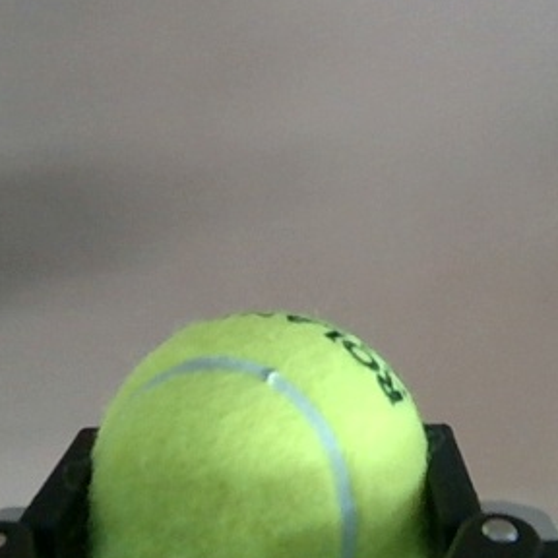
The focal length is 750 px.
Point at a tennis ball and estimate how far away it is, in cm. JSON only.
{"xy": [260, 452], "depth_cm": 11.9}
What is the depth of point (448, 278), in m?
0.408
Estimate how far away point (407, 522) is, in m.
0.125
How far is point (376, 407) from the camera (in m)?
0.130
